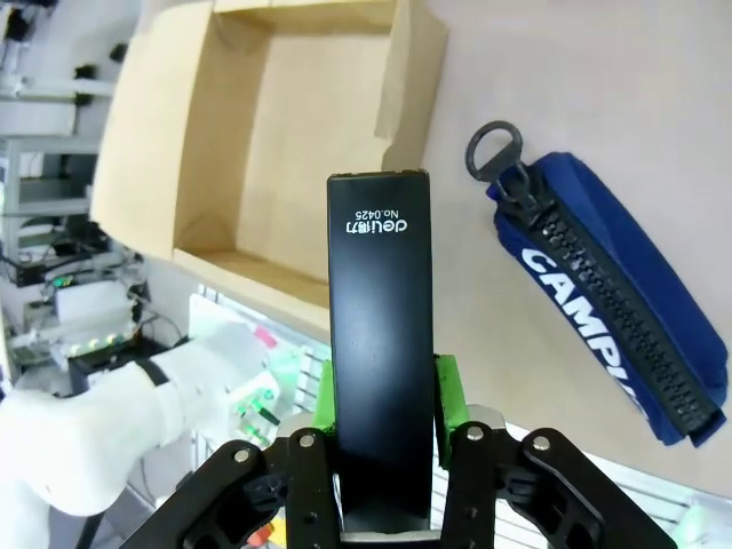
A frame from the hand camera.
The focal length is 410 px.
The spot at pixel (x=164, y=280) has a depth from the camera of 78.8 inches.
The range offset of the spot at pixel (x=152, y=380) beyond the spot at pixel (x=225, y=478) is 14.4 inches.
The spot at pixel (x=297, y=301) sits 11.5 inches from the camera.
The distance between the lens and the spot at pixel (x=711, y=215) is 8.8 inches.
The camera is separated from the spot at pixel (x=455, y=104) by 11.7 inches.
